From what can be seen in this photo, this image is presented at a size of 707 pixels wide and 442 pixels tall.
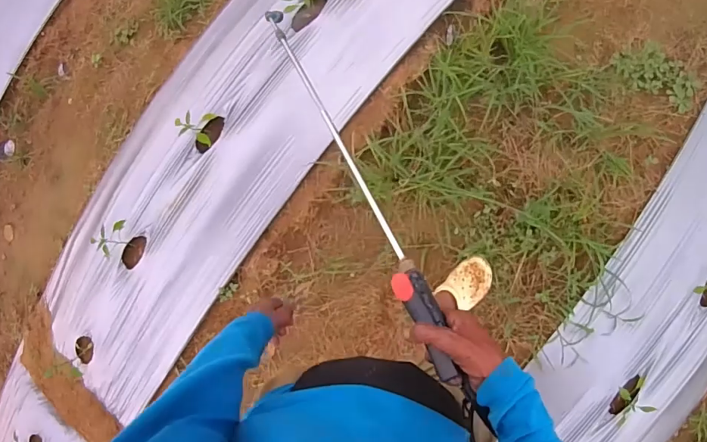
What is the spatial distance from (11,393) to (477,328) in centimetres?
190.3

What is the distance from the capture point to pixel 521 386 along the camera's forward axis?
1.420 ft

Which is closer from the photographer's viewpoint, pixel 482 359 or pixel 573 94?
pixel 482 359

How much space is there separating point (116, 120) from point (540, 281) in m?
1.49

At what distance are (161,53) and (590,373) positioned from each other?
66.18 inches

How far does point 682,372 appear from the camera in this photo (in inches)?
39.37

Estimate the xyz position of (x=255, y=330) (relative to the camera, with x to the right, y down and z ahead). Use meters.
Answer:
(-0.139, 0.152, 0.631)

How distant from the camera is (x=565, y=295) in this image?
1173 mm

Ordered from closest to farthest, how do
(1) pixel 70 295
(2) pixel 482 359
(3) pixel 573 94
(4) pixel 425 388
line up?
(2) pixel 482 359
(4) pixel 425 388
(3) pixel 573 94
(1) pixel 70 295

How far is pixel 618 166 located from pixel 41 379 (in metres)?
2.04

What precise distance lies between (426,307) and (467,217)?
2.665 ft

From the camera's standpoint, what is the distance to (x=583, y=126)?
120.6cm

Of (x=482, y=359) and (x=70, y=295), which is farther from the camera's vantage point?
(x=70, y=295)

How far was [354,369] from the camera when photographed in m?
0.55

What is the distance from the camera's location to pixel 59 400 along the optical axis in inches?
51.35

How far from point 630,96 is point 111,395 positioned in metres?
1.90

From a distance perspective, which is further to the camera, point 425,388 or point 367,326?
point 367,326

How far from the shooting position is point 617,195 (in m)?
1.16

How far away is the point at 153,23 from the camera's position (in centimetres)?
144.7

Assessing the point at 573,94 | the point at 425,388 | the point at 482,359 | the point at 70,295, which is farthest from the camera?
the point at 70,295

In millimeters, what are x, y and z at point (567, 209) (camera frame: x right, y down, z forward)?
(581, -35, 1173)

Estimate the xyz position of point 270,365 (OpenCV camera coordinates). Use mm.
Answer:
(-261, 445, 1380)

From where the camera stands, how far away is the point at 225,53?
120.7 cm
